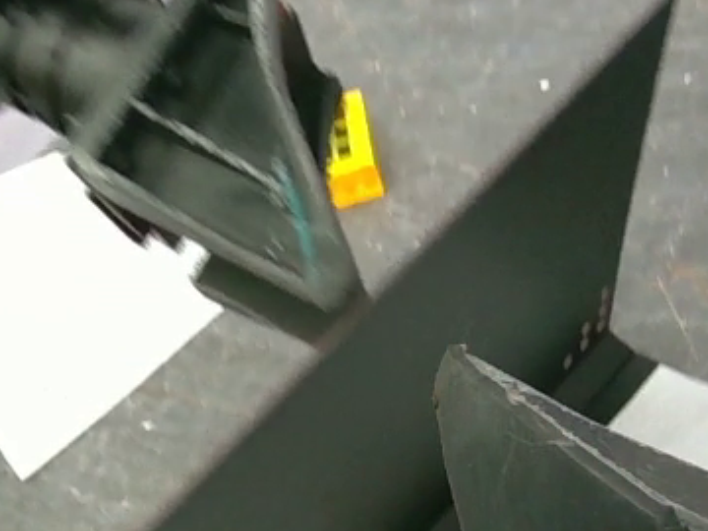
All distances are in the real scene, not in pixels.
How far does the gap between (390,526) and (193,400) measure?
207 millimetres

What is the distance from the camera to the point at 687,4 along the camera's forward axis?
2.329ft

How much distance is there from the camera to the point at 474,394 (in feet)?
0.44

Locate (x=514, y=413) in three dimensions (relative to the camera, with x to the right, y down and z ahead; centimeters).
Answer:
(2.1, 2.0, 11.8)

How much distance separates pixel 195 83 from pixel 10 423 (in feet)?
1.45

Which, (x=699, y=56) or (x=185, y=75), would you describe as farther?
(x=699, y=56)

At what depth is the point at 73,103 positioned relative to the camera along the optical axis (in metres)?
0.29

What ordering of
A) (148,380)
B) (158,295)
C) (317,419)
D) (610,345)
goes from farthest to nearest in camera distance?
(158,295)
(148,380)
(610,345)
(317,419)

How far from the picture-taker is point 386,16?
83.1 cm

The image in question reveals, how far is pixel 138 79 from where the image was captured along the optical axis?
237 mm

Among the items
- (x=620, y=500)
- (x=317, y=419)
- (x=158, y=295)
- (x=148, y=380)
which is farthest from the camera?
(x=158, y=295)

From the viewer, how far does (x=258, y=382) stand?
0.56 metres

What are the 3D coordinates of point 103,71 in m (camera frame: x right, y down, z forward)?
(-0.085, -0.066, 0.279)

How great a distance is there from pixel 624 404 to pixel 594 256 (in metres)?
0.11

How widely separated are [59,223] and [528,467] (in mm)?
708

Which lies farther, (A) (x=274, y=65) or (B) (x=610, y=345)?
(B) (x=610, y=345)

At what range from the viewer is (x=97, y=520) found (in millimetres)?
522

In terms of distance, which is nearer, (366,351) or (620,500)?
(620,500)

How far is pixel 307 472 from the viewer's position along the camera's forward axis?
0.31 metres

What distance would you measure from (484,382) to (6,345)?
610 millimetres

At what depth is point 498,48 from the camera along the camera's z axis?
0.74 m

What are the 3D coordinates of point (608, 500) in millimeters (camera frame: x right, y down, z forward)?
(25, 24, 92)

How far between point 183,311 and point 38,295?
6.05 inches
